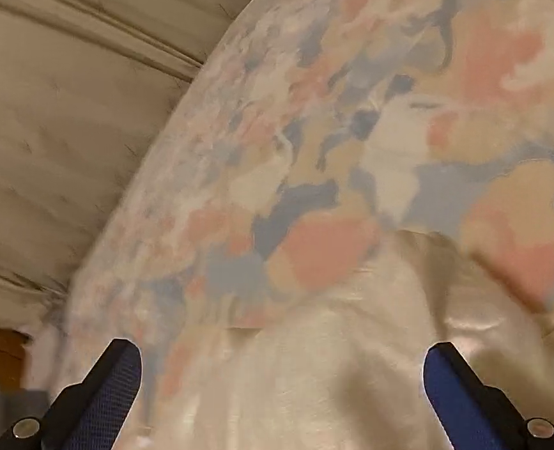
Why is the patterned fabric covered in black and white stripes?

It isn't striped; it has irregular blotches in soft pastel colours.

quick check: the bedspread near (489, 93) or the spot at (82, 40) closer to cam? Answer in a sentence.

The bedspread near (489, 93) and the spot at (82, 40) differ in depth, and the closer of them is the bedspread near (489, 93).

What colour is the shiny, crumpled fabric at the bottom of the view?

It is a pale cream or beige colour.

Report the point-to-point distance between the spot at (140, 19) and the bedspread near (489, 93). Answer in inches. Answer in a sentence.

distance from the spot at (140, 19) to the bedspread near (489, 93) is roughly 50.6 inches

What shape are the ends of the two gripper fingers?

The finger ends are rounded.

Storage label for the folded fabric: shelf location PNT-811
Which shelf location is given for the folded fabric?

PNT-811

